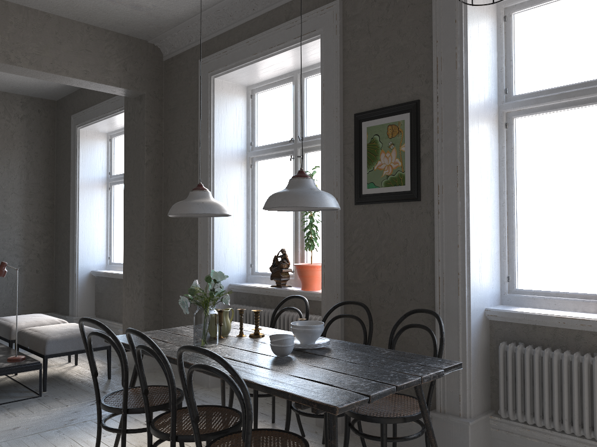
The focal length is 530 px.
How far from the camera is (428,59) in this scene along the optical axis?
10.3 feet

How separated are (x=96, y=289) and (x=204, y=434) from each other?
527 centimetres

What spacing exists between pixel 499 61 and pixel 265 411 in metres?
2.97

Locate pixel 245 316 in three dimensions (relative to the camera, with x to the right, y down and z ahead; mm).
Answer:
(-454, 808, 4587)

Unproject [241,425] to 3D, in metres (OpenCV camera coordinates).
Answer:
(-0.27, 0.96, 2.50)

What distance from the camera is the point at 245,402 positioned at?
74.9 inches

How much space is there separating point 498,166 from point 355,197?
93cm

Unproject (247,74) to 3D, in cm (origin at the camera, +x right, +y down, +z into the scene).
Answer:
(-45, -131, 466)

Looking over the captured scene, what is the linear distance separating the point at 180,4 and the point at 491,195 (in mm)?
3075

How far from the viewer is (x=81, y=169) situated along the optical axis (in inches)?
277

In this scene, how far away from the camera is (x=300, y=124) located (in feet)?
14.9

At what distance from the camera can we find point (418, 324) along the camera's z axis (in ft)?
9.48

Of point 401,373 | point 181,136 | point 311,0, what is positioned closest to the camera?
point 401,373

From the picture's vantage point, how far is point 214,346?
287 cm

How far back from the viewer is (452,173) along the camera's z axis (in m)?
2.97

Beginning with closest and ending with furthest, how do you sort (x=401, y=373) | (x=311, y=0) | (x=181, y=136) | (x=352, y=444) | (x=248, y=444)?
(x=248, y=444)
(x=401, y=373)
(x=352, y=444)
(x=311, y=0)
(x=181, y=136)

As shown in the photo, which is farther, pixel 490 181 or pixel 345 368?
pixel 490 181

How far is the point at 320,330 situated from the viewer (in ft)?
9.03

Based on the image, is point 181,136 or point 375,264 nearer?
point 375,264

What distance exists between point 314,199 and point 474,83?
4.31ft

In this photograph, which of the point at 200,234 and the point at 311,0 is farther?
the point at 200,234

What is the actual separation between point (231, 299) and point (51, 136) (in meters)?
4.45

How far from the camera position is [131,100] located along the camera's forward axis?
5.53 meters
